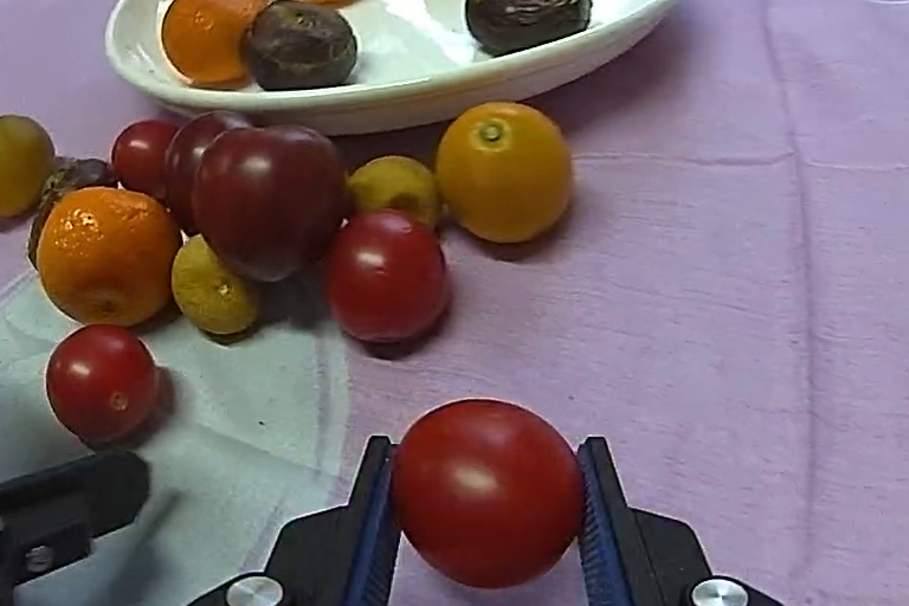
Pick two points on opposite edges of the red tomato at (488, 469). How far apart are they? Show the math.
Real size ~ 3.0 cm
Edges: (488, 399), (488, 590)
Size in pixels = 590 - 399 = 191 px
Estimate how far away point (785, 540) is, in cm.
13.5
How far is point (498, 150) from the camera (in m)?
0.181
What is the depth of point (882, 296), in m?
0.174
